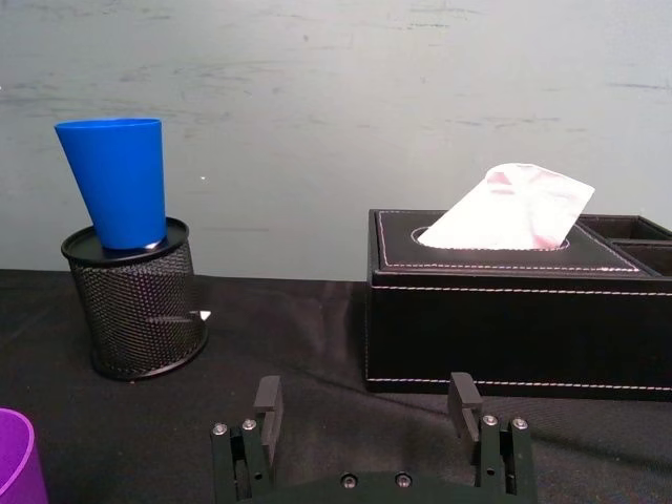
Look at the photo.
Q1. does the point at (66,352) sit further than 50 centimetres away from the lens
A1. nope

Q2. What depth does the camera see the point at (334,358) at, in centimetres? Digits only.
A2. 32.2

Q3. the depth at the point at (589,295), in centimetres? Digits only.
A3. 25.1

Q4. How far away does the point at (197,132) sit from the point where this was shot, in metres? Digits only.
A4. 0.659

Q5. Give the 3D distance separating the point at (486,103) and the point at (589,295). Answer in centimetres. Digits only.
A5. 43.2

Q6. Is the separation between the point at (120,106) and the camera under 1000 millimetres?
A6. yep

